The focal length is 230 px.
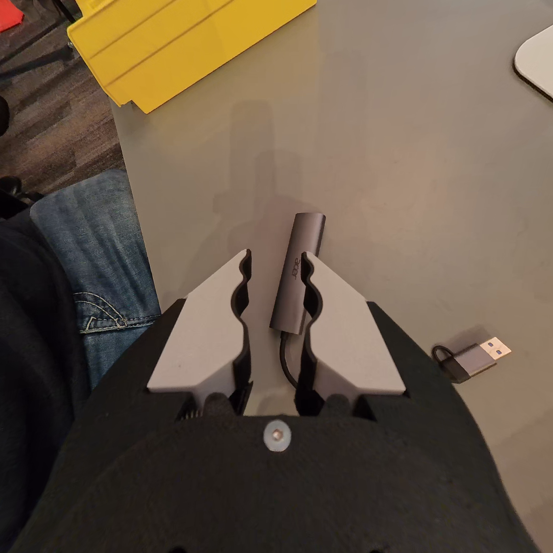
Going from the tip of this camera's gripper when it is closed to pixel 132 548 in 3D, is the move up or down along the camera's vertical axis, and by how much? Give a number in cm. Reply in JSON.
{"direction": "down", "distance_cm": 5.7}

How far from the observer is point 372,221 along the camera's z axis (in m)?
0.213

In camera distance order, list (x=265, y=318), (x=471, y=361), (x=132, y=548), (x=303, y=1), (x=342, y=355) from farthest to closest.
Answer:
(x=303, y=1) → (x=265, y=318) → (x=471, y=361) → (x=342, y=355) → (x=132, y=548)

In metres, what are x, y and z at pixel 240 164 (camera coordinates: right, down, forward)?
(-0.041, -0.128, 0.265)

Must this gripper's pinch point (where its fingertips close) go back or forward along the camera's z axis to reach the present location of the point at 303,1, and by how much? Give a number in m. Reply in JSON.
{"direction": "forward", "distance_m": 0.133}

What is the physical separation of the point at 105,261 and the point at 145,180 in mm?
113

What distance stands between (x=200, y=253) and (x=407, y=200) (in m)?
0.209

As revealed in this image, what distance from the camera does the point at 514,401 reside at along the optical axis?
15.9 cm

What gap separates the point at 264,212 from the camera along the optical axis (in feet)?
0.798

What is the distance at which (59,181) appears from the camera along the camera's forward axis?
4.732ft

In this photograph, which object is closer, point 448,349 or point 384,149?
point 448,349

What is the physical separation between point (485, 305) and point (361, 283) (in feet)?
0.297

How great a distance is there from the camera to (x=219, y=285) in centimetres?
10.1

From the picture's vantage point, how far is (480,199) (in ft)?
0.642

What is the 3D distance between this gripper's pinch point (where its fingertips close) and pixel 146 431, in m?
0.115

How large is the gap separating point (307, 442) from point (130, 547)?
0.107 ft

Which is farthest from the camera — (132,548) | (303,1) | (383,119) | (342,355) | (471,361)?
(303,1)

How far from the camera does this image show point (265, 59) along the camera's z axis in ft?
0.969

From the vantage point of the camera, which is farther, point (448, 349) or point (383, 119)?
point (383, 119)

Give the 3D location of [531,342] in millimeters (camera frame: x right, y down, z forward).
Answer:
(181, 47, 165)

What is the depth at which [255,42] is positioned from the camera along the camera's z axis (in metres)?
0.302

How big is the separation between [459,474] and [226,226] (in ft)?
0.790

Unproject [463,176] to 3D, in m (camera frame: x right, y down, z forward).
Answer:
(0.164, -0.087, 0.203)

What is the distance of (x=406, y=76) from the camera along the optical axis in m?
0.241

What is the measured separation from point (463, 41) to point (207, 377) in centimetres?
37.9

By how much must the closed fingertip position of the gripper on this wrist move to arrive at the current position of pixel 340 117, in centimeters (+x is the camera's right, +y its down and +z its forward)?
(6.8, -15.6, 9.6)

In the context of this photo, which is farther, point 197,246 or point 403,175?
point 197,246
